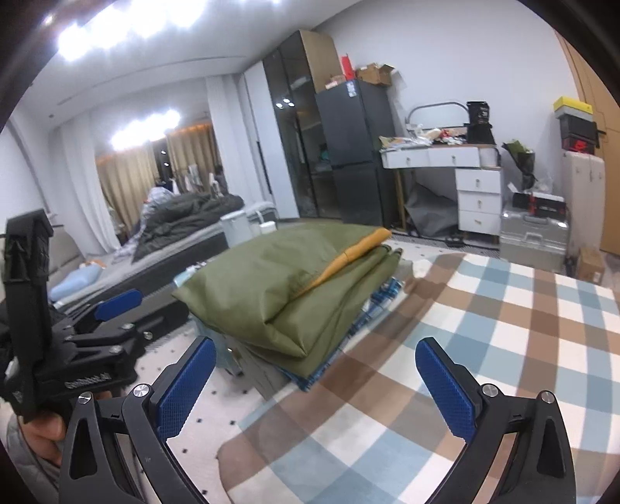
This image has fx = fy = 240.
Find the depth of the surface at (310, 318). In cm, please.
roughly 26.6 cm
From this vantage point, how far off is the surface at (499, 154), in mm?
roughly 1135 mm
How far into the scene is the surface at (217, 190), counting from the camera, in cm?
roughly 279.5 cm
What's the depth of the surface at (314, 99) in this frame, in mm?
roughly 1775 mm
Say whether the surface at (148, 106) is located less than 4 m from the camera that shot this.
yes
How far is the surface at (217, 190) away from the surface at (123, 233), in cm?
roughly 137.4 cm
